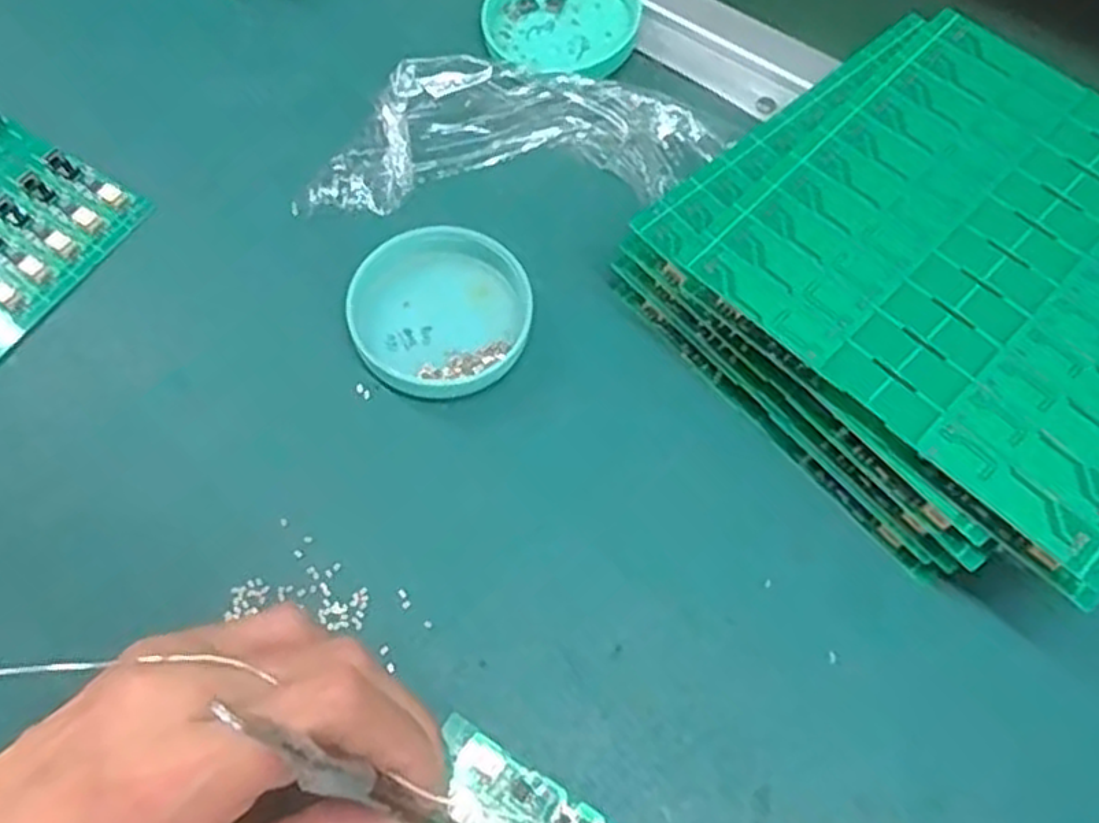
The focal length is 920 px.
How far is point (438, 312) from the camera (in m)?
0.327
